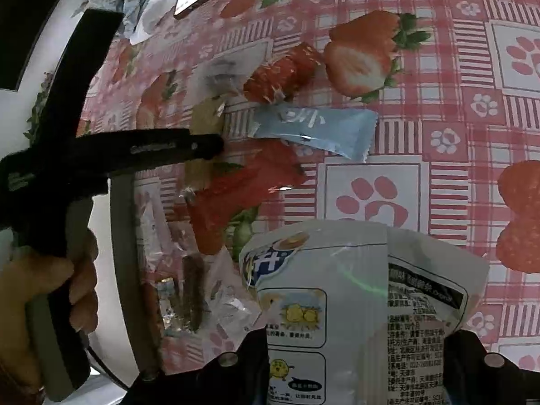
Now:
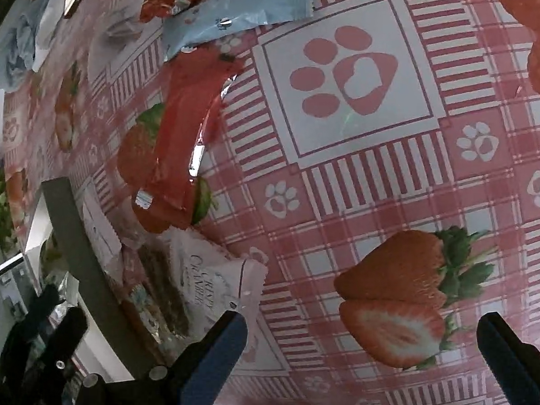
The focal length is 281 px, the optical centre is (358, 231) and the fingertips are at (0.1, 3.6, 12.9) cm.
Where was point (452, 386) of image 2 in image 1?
out of view
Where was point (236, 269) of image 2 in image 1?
[256, 308]
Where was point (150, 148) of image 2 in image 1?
[220, 191]
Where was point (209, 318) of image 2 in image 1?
[221, 328]
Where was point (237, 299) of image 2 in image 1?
[250, 324]
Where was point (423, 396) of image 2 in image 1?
out of view
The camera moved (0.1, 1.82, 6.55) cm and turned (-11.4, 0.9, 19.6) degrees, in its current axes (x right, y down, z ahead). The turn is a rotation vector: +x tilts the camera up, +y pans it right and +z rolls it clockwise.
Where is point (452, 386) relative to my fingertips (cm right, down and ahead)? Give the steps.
Same point in image 1: out of view, so can't triangulate
Estimated depth ≈ 19.0 cm
Right of the camera ≈ 7.5 cm
Down from the camera ≈ 12.3 cm
From the fingertips = (right, down, depth) - fingertips = (7.5, 12.3, 19.0) - (0.1, 3.6, 12.9) = (7.4, 8.7, 6.1) cm
Would the fingertips close on that exact spot? no
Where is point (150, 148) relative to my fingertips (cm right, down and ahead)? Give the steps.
Same point in image 1: (220, 191)
Lens distortion: too large to triangulate
Estimated depth ≈ 12.9 cm
Right of the camera ≈ -12.5 cm
Down from the camera ≈ -5.0 cm
From the fingertips = (right, down, depth) - fingertips = (-12.5, -5.0, 12.9) - (0.1, 3.6, 12.9) = (-12.6, -8.6, 0.0) cm
Would the fingertips close on that exact spot? no
